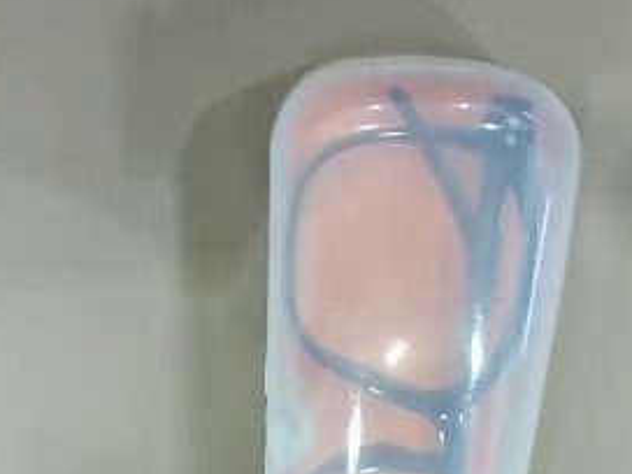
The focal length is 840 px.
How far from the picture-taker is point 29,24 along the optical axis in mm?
161

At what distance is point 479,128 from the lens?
0.179 metres

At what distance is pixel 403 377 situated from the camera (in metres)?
0.197

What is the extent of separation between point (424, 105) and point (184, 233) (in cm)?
5.8

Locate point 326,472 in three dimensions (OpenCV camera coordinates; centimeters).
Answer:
(0.2, 5.9, 20.4)

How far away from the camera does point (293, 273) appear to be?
185 millimetres

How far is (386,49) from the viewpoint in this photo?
17.1 centimetres

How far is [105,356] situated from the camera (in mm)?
187

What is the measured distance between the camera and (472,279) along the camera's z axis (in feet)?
0.624

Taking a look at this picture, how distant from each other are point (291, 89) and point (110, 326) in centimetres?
6.6

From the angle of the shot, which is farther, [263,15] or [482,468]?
[482,468]

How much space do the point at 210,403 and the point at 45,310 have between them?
44 millimetres

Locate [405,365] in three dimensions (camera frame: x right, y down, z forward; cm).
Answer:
(2.1, 3.0, 19.6)

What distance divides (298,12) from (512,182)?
6.0cm

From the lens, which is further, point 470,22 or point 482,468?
point 482,468

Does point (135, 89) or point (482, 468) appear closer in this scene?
point (135, 89)

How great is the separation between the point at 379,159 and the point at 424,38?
0.027 m

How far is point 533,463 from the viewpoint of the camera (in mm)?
210

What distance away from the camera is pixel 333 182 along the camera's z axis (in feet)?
0.587

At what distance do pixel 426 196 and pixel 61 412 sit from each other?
0.098m

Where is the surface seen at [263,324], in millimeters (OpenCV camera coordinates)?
(-12, 20, 189)
